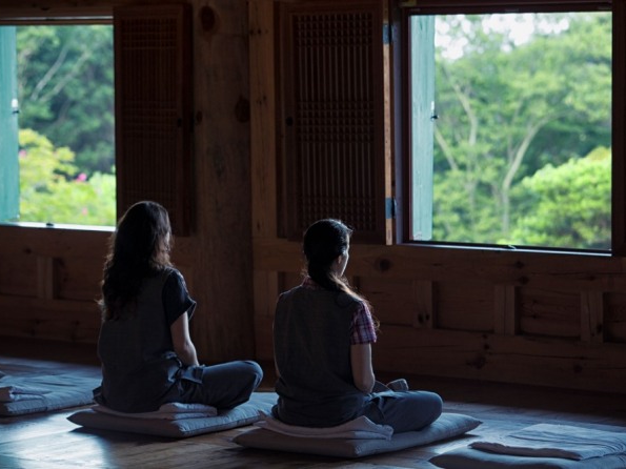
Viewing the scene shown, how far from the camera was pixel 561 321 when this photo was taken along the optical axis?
8.99 metres

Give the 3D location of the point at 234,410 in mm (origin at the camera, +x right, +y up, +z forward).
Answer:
(-324, -724, 7950)

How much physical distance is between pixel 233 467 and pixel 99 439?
916 millimetres

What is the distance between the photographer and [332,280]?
6.91 metres

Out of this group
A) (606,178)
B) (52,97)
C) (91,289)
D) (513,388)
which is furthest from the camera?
(52,97)

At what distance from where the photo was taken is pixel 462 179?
836 inches

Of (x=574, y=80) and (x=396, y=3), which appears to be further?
(x=574, y=80)

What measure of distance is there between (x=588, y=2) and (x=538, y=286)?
1.34 metres

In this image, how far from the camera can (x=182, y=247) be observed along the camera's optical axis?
34.1 feet

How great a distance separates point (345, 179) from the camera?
376 inches

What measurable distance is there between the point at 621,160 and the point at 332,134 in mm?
1663

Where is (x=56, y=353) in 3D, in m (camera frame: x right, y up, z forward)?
(-1.40, -0.65, 10.59)

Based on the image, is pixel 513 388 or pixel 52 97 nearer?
pixel 513 388

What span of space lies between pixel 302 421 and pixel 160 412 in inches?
29.9

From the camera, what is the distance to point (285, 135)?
9800 millimetres

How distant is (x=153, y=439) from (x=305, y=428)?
727mm

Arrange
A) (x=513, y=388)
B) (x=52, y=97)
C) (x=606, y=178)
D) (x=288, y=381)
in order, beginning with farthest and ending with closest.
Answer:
1. (x=52, y=97)
2. (x=606, y=178)
3. (x=513, y=388)
4. (x=288, y=381)

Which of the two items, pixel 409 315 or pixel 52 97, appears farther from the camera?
pixel 52 97

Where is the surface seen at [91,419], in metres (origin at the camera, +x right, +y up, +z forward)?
(-0.89, -0.74, 7.79)

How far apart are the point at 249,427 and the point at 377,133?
2040mm

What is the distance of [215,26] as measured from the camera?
32.4 feet

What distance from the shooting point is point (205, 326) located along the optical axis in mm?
10179

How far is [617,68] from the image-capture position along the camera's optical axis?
8.41m
